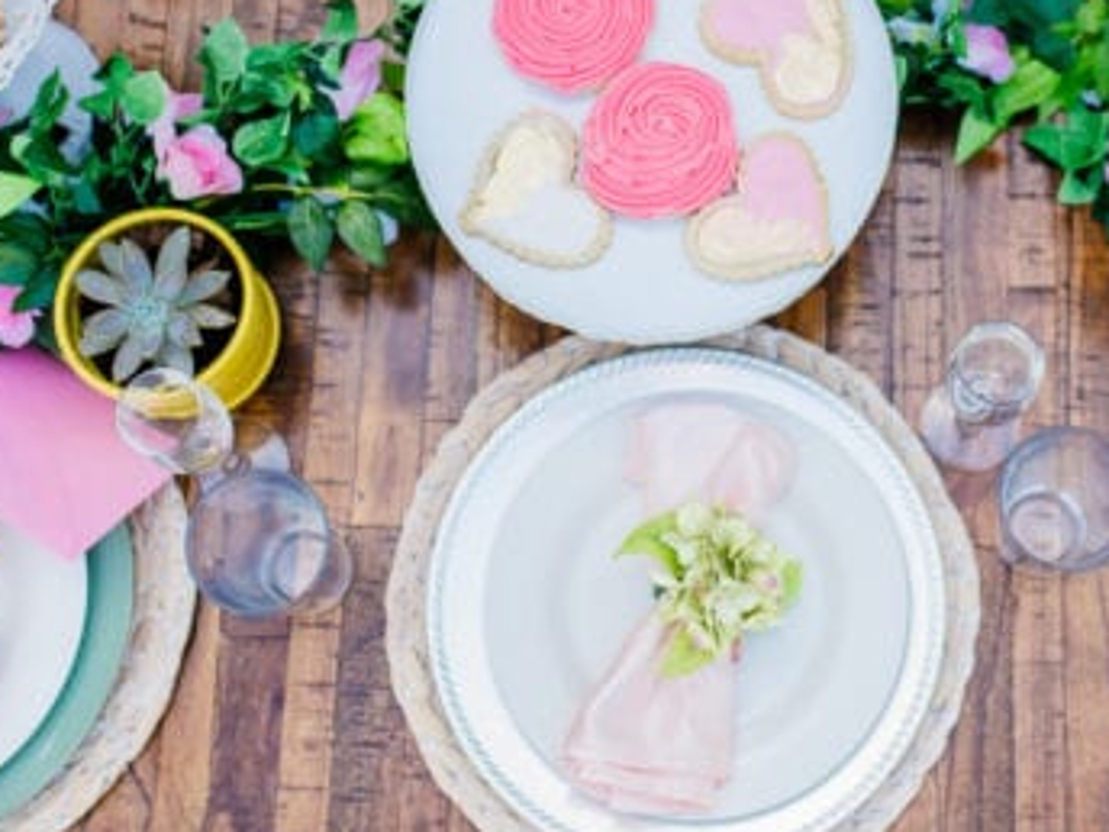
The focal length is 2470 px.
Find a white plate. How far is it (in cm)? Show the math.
Location: (588, 598)
Endpoints: (433, 553), (936, 669)
Size in pixels = √((936 − 433)² + (669 − 553)²) = 516 px
Physical size ≈ 32.7 cm
Depth = focal length × physical size / size in pixels = 2470 × 32.7 / 516 = 156.5 cm
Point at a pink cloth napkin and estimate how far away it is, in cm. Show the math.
Location: (633, 694)
Endpoints: (639, 811), (720, 404)
Size in pixels = √((720 − 639)² + (811 − 404)²) = 415 px
Physical size ≈ 25.5 cm
Depth = focal length × physical size / size in pixels = 2470 × 25.5 / 415 = 151.8 cm
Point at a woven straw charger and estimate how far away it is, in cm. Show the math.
Location: (459, 759)
Endpoints: (388, 649), (975, 604)
Size in pixels = √((975 − 388)² + (649 − 604)²) = 589 px
Physical size ≈ 37.8 cm
Depth = focal length × physical size / size in pixels = 2470 × 37.8 / 589 = 158.5 cm
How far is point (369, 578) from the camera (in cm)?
161.9
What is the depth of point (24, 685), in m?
1.57
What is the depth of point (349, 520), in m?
1.63
